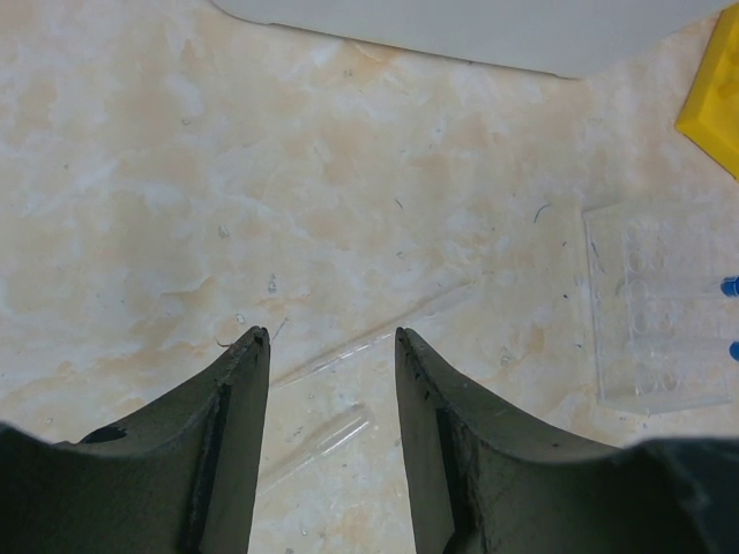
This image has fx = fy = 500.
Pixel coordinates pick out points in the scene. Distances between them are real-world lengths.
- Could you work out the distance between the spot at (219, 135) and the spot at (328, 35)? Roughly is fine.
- Around 9 cm.
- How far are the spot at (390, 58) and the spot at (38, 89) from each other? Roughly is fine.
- Close to 20 cm.
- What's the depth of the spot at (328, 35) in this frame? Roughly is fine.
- Its depth is about 29 cm.
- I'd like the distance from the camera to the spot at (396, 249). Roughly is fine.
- 30 cm or so.
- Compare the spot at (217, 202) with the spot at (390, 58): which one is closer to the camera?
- It looks like the spot at (217, 202) is nearer.
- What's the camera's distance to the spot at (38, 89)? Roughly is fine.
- Somewhere near 23 cm.
